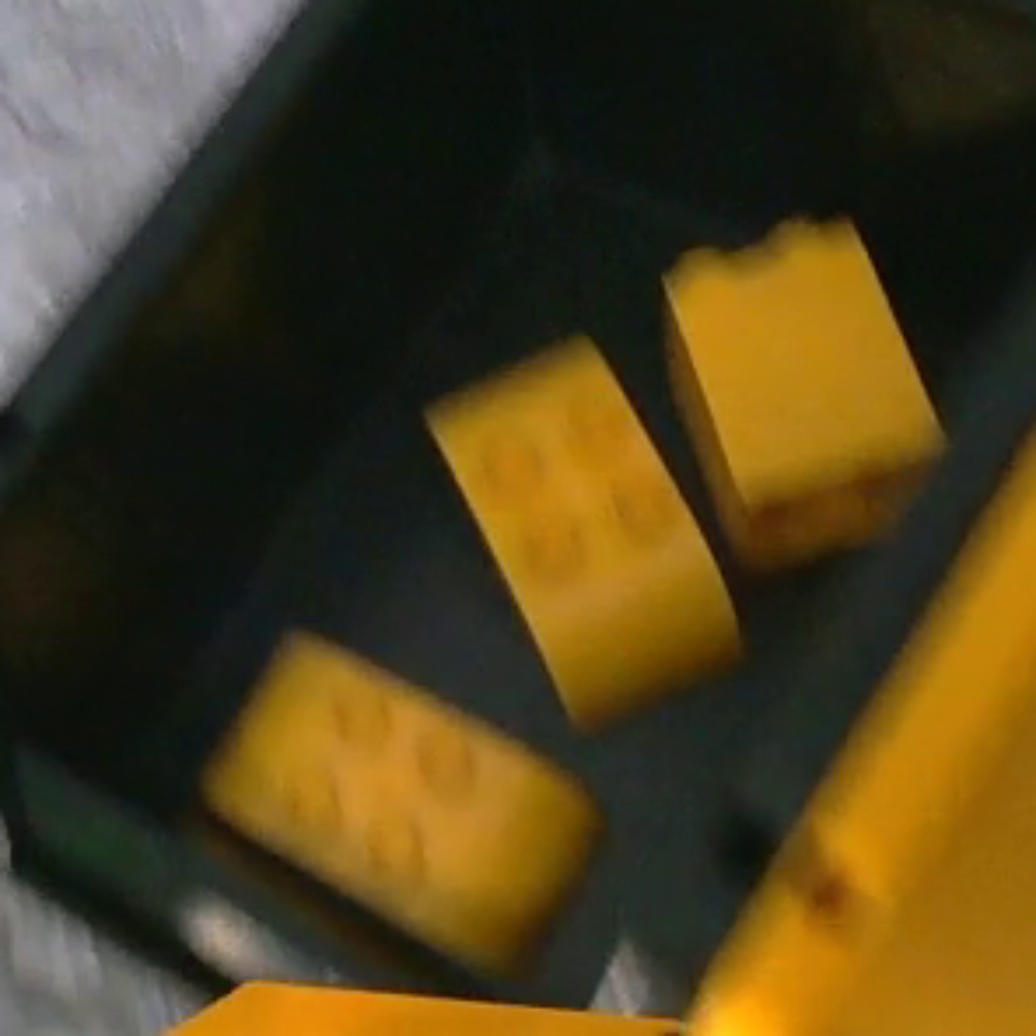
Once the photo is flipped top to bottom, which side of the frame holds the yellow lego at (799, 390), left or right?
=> right
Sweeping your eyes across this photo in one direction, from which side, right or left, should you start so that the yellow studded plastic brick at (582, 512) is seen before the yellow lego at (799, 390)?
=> left
